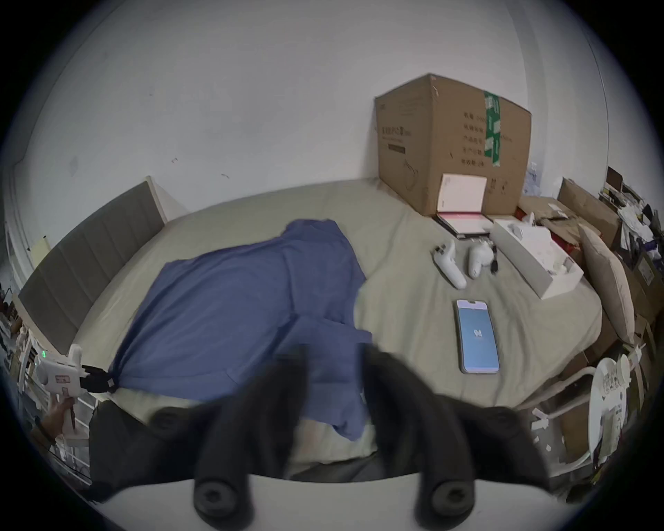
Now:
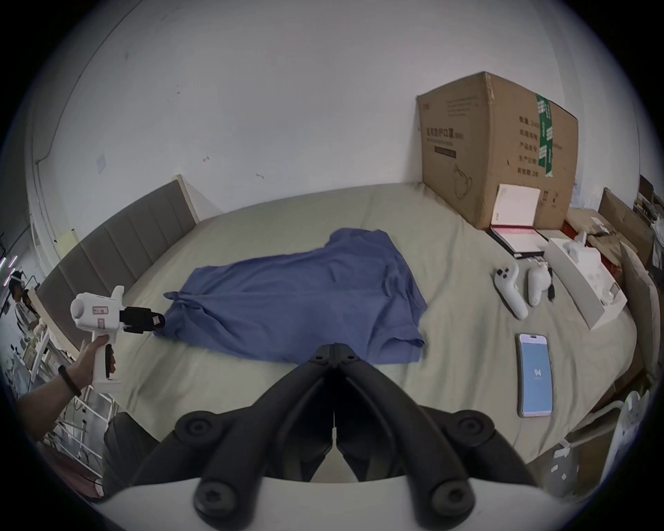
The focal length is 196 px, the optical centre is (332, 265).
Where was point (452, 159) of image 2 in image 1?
[402, 155]
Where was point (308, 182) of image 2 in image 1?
[270, 181]
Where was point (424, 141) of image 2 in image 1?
[380, 140]
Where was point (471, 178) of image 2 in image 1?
[417, 171]
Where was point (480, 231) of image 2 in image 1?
[426, 217]
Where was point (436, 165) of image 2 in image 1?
[390, 161]
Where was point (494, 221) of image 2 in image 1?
[440, 208]
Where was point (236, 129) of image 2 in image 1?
[203, 131]
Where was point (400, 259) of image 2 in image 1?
[346, 243]
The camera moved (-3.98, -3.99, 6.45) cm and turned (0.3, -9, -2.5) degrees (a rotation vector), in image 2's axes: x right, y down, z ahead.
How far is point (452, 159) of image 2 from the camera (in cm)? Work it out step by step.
Same point in image 1: (402, 155)
Lens distortion: too large to triangulate
Depth ~ 59.3 cm
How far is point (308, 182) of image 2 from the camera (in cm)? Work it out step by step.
Same point in image 1: (270, 181)
Lens distortion: too large to triangulate
Depth ~ 105.6 cm
